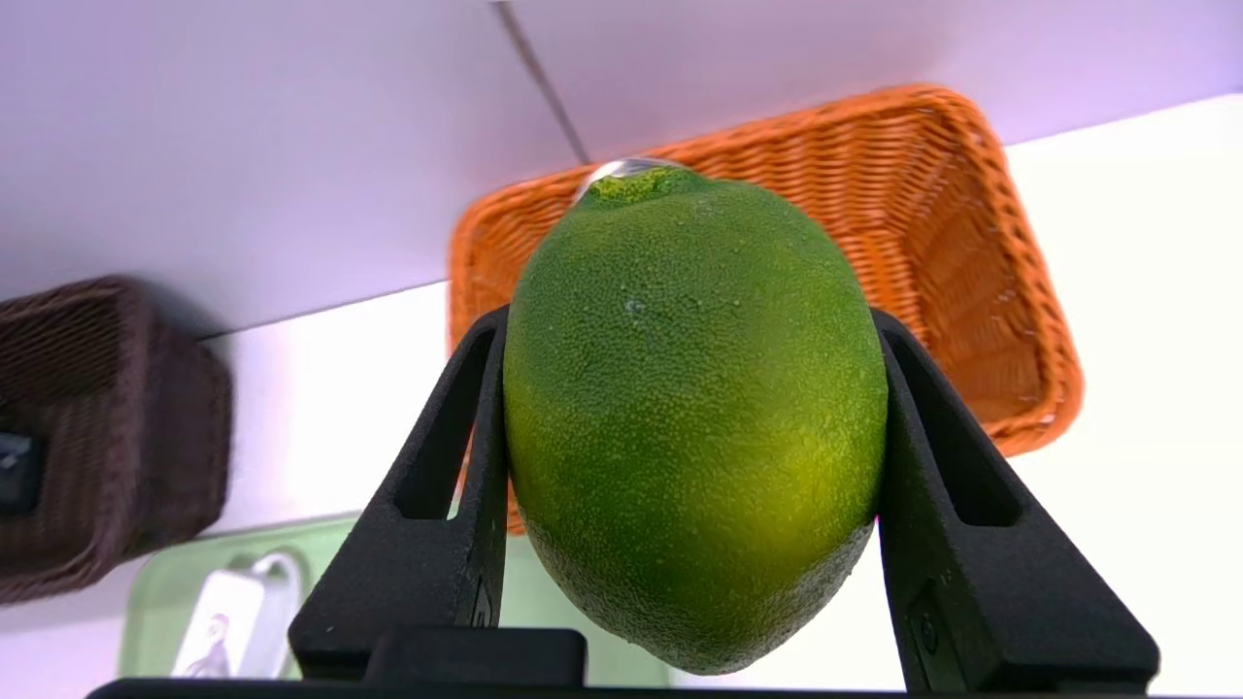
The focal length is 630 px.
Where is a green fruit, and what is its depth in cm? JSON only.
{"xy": [696, 391], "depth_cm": 8.3}
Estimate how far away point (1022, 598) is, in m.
0.071
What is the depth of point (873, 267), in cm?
37.9
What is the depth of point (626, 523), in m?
0.085
